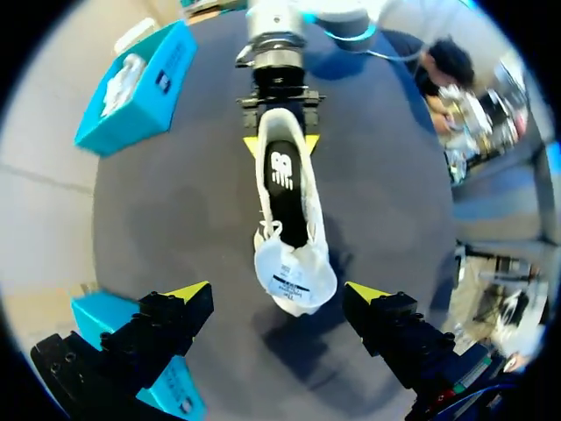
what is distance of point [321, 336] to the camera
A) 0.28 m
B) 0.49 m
A
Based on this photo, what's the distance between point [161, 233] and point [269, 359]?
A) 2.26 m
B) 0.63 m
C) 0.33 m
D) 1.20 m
C
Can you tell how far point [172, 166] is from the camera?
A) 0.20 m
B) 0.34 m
B
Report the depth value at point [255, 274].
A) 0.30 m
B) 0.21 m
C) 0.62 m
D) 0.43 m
A
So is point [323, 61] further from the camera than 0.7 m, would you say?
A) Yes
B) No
B
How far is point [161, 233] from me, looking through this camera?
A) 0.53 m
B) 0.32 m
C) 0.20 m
B
